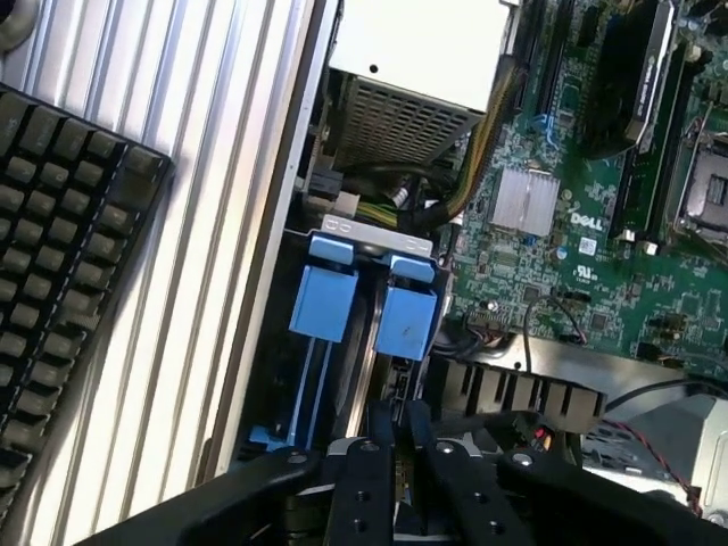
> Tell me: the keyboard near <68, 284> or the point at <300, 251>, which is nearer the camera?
The point at <300, 251>
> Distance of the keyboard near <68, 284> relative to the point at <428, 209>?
Approx. 23.0 centimeters
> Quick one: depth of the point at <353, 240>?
Approx. 17.6 centimeters
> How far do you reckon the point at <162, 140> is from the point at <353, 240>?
Approx. 21.7 centimeters
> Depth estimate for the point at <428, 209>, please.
Approx. 25.1 centimeters
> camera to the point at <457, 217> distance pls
Approx. 26.8 centimeters
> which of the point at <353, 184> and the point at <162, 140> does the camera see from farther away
The point at <162, 140>
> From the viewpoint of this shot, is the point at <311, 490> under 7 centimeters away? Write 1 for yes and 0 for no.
0
